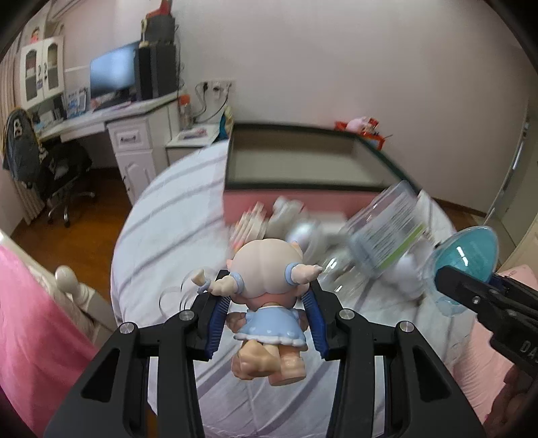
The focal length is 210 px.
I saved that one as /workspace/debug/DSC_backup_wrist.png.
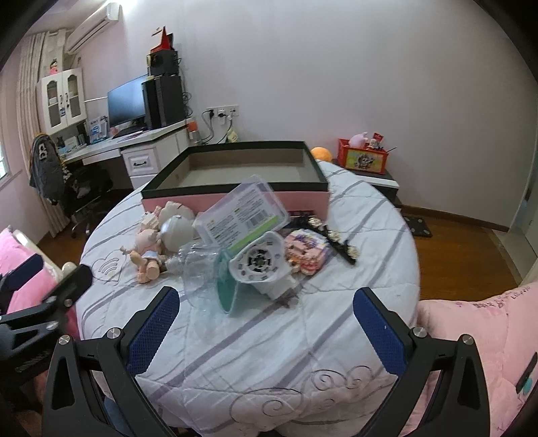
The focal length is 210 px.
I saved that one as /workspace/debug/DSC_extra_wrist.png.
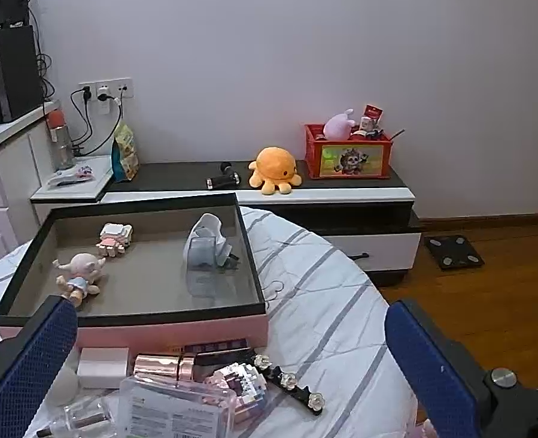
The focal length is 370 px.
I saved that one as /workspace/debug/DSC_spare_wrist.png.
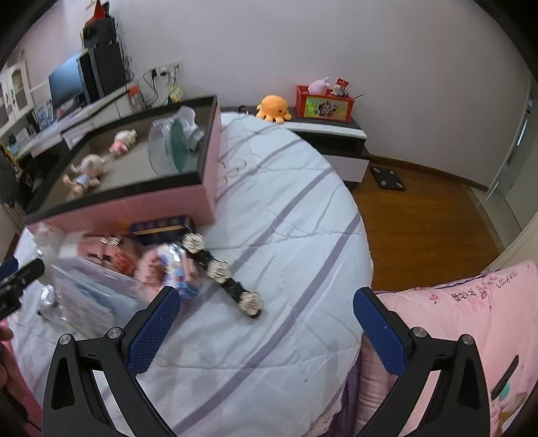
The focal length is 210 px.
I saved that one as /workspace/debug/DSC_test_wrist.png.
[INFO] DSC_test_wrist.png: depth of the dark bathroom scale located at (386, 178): 1.358 meters.
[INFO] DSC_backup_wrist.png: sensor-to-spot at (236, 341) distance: 0.144 meters.
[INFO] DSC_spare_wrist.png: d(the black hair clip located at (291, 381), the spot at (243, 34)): 1.360 meters.
